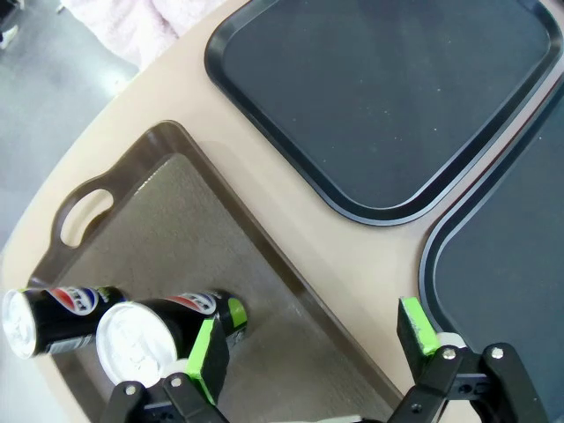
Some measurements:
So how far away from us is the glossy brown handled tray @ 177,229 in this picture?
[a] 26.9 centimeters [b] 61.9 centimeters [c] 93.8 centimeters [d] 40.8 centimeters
[a] 26.9 centimeters
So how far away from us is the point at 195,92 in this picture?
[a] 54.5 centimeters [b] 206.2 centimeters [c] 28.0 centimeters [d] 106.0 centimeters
[c] 28.0 centimeters
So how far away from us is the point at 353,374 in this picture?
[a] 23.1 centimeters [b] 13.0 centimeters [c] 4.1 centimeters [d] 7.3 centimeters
[a] 23.1 centimeters
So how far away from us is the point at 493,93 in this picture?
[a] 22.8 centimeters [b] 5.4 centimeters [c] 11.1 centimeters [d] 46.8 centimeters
[a] 22.8 centimeters
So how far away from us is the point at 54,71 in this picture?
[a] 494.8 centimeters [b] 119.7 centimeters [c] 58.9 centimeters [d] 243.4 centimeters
[b] 119.7 centimeters
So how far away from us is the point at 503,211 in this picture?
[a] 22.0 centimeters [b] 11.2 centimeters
[a] 22.0 centimeters
